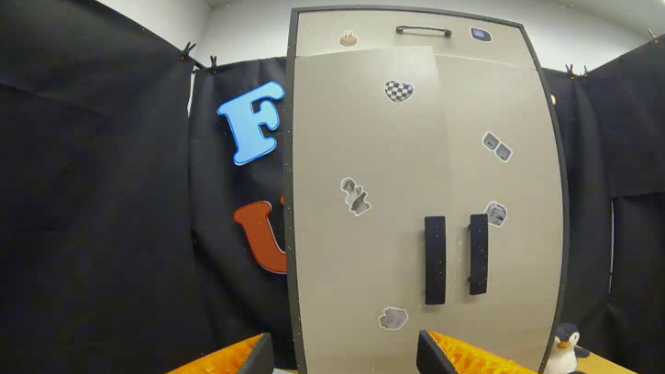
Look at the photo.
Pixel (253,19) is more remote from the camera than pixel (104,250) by 0.904 m.
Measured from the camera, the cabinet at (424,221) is 0.431 m away.
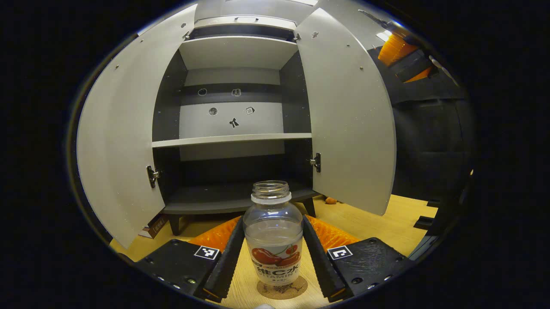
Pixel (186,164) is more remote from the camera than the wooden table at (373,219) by 0.153 m.
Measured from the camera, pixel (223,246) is 0.081 m away.
